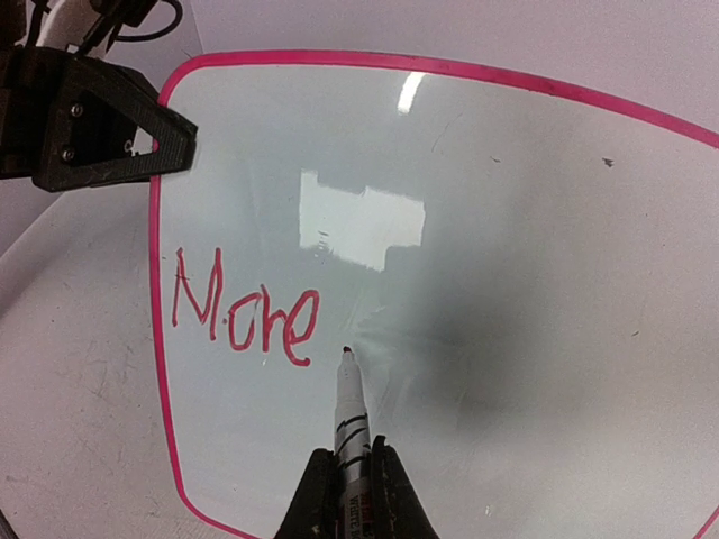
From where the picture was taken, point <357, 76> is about 13 cm away.
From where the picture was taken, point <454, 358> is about 15 cm away.
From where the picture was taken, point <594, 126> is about 11 cm away.
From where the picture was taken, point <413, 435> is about 16 cm away.
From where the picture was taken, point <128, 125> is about 17 cm away.
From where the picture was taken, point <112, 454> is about 27 cm away.
